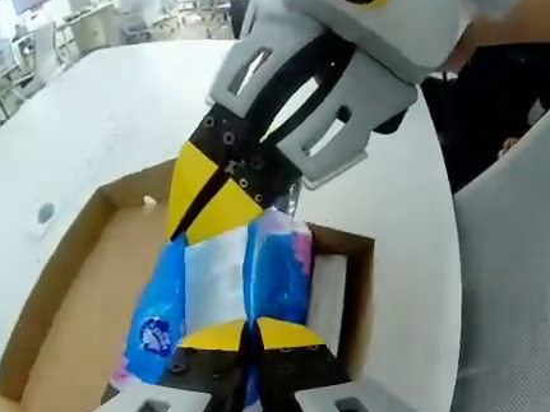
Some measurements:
the blue soft pack @ 218,278 camera range: 11.9 cm
the white table @ 91,125–the blue soft pack @ 218,278 distance: 52.6 cm
nearer the camera, the white table @ 91,125 or point 216,133: Point 216,133
straight-line distance point 216,133 to point 401,237: 27.8 cm
closer to camera (point 79,265 vs point 193,78): Point 79,265
proximity winner point 401,237 vs point 171,103: Point 401,237
